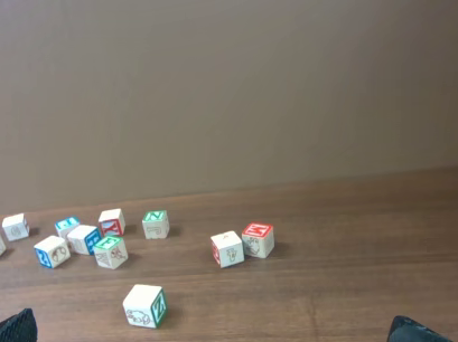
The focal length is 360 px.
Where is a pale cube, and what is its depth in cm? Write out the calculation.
Location: (111, 253)
Edge pixels: (94, 252), (127, 252)
Apparent size = 127 − 94 = 33 px
Physical size ≈ 4.0 cm
Depth = focal length × physical size / apparent size = 360 × 4.0 / 33 = 43.6 cm
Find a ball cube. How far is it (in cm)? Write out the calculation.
Location: (52, 247)
Edge pixels: (39, 259), (66, 243)
Apparent size = √((66 − 39)² + (259 − 243)²) = 31 px
Physical size ≈ 3.9 cm
Depth = focal length × physical size / apparent size = 360 × 3.9 / 31 = 45.3 cm
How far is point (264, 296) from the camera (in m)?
0.377
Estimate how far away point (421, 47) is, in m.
0.526
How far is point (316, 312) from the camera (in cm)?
34.8
